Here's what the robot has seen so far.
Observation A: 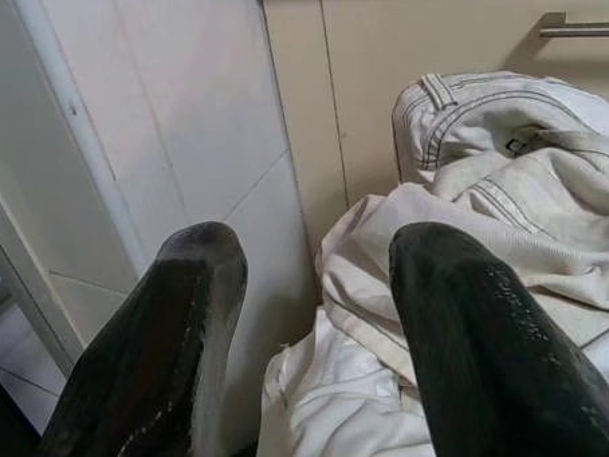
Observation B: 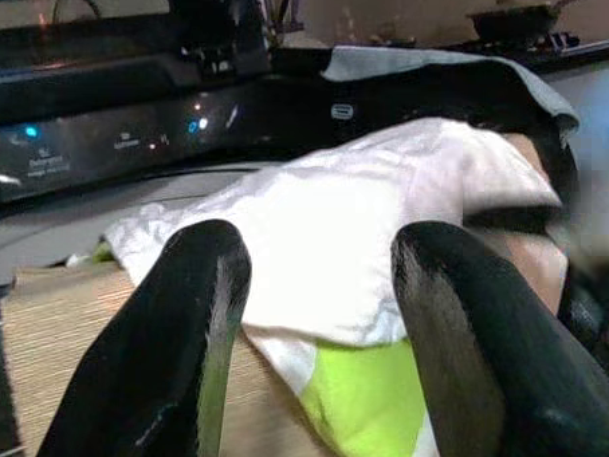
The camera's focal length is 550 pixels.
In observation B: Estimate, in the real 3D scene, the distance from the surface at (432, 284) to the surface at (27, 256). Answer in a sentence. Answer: In the real scene, the surface at (432, 284) and the surface at (27, 256) are separated by 0.627 m, point to point.
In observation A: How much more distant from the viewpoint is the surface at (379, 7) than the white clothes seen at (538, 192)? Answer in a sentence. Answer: Taking the white clothes seen at (538, 192) as the reference, the surface at (379, 7) is farther away by 0.155 m.
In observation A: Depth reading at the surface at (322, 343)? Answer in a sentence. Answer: The camera's distance to the surface at (322, 343) comes out to 0.333 m.
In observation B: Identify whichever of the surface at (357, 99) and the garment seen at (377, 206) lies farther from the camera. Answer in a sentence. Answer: Between the surface at (357, 99) and the garment seen at (377, 206), the more distant from the lens is the surface at (357, 99).
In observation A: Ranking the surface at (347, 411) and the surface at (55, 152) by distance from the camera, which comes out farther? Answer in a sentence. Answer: Between the surface at (347, 411) and the surface at (55, 152), the one lying at greater depth is the surface at (55, 152).
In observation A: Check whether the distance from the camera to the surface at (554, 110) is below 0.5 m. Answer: Yes.
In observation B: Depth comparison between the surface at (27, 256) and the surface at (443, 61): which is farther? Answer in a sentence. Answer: Of the surface at (27, 256) and the surface at (443, 61), the more remote from the camera is the surface at (27, 256).
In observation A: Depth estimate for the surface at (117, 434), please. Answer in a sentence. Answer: The z-distance from the camera to the surface at (117, 434) is 0.057 m.
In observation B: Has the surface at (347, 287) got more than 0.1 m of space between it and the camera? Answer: Yes.
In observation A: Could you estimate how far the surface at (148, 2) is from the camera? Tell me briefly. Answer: The surface at (148, 2) is at a depth of 0.382 m.
